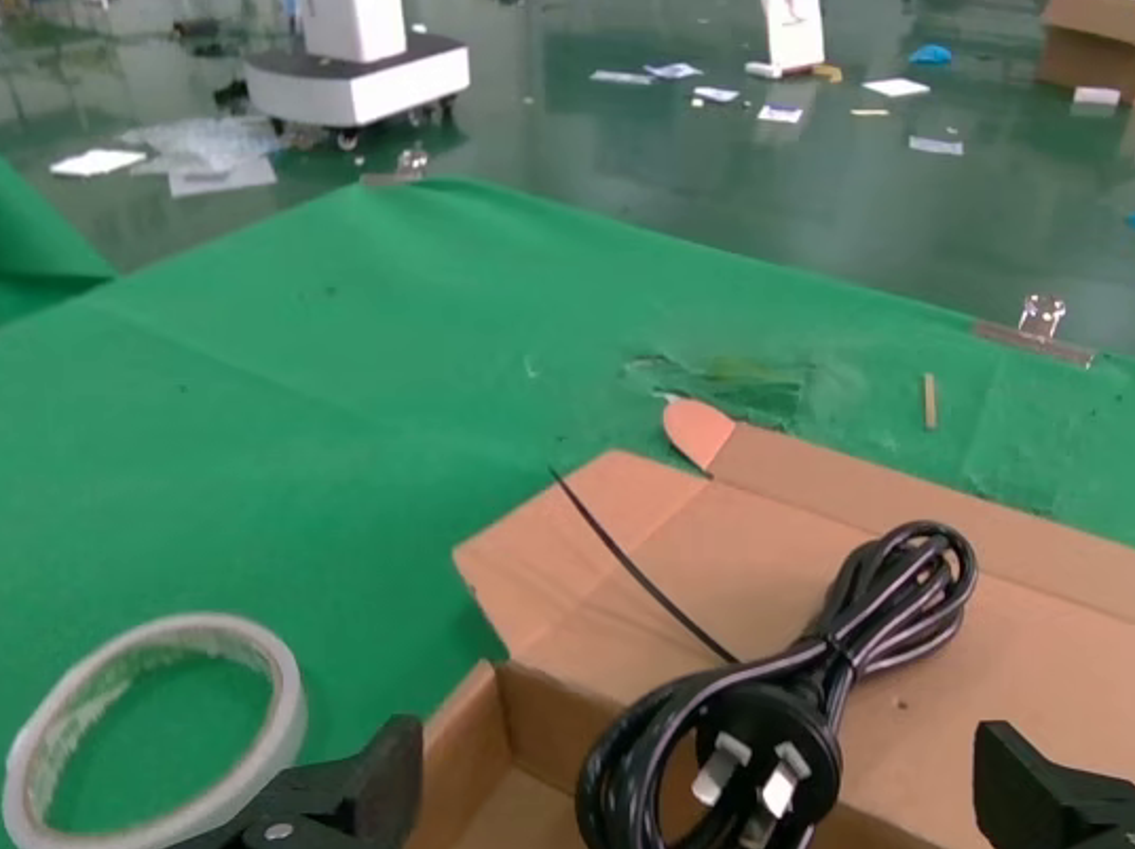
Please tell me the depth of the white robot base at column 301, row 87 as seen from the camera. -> 262.0 centimetres
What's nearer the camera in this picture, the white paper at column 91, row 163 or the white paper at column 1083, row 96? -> the white paper at column 91, row 163
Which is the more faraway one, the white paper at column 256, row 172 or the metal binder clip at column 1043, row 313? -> the white paper
